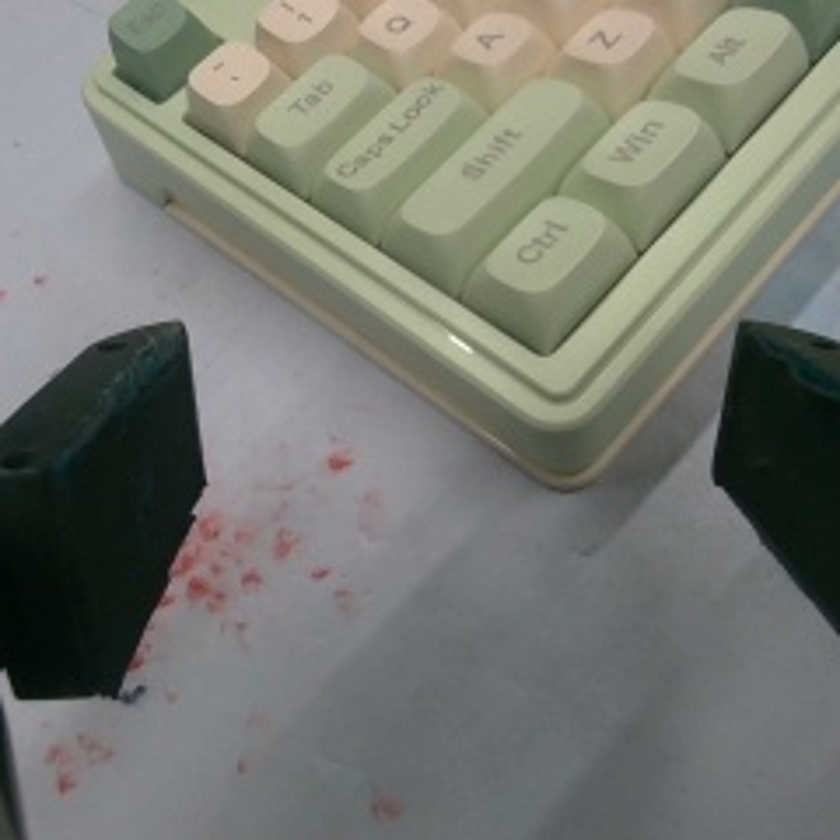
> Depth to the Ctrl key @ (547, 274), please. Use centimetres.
roughly 11.2 cm
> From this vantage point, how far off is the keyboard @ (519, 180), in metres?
roughly 0.122 m
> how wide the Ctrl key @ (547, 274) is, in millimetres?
roughly 23 mm
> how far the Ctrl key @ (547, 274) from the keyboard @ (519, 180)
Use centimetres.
roughly 2.0 cm
